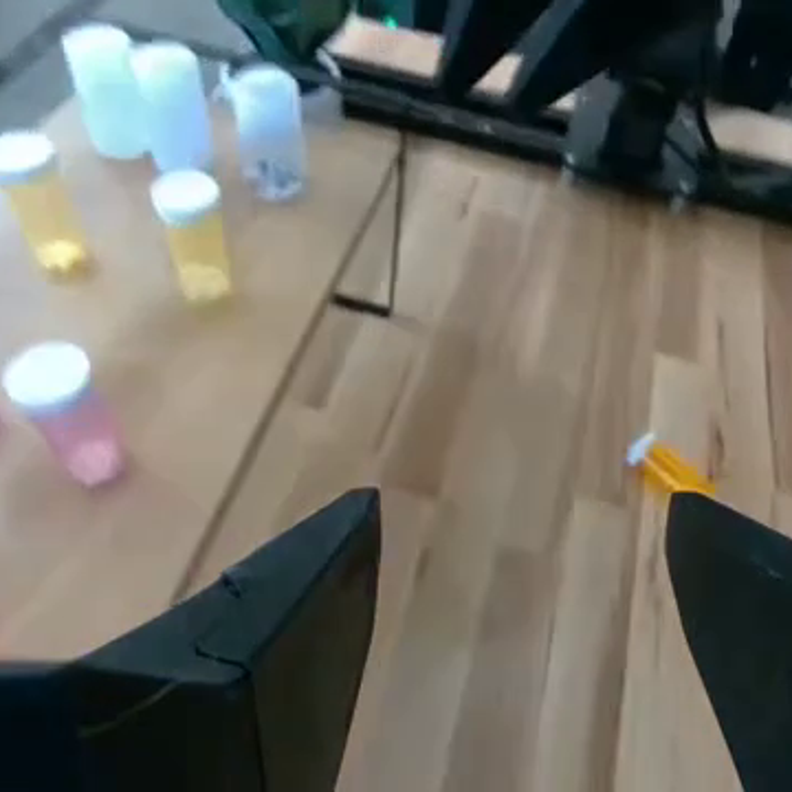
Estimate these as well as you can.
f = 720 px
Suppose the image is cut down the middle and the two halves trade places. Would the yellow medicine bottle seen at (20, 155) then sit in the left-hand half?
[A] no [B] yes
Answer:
A
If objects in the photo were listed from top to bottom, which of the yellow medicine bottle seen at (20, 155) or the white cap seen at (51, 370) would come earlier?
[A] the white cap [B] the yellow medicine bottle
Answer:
B
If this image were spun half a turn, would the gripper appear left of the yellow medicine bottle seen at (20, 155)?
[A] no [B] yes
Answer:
B
